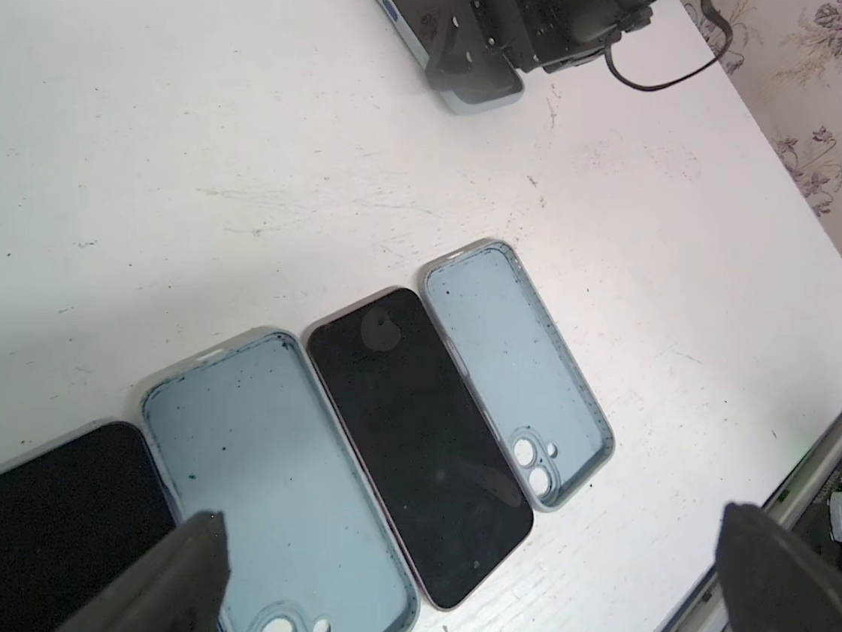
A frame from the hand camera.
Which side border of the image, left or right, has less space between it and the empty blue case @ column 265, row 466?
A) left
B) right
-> A) left
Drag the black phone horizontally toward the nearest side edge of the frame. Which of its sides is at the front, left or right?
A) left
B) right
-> A) left
